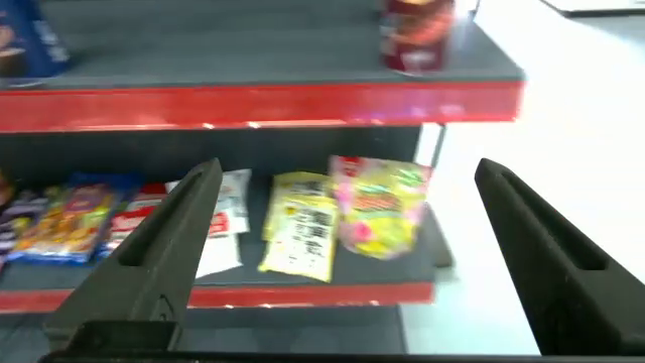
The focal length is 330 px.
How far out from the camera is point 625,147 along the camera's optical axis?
172.9 centimetres

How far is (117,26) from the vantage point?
451mm

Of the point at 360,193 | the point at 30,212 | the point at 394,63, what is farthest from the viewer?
the point at 30,212

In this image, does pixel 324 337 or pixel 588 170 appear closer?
pixel 324 337

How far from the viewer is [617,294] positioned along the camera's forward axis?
0.233 ft

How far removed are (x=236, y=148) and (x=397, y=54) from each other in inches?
21.27

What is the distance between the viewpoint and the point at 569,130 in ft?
5.95

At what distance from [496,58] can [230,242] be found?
550 mm

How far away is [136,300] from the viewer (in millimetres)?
69

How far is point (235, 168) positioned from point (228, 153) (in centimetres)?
4.8

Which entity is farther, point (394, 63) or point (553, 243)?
point (394, 63)

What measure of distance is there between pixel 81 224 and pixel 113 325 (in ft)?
2.62

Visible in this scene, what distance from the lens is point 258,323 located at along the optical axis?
3.225 ft

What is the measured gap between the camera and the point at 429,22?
28.8 cm

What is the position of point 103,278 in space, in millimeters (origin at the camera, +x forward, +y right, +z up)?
(73, -49, -21)

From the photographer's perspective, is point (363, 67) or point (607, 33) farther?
point (607, 33)

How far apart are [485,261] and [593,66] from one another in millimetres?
1815

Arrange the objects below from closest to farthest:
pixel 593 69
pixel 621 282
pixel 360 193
pixel 621 282
pixel 360 193
pixel 593 69

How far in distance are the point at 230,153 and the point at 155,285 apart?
74.1 cm

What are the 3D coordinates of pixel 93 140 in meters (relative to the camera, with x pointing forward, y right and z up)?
(0.757, -0.528, 0.099)

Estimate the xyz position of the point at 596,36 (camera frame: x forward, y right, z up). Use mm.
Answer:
(2438, 1990, 1077)

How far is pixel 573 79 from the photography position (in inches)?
82.91

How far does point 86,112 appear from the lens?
0.32 meters
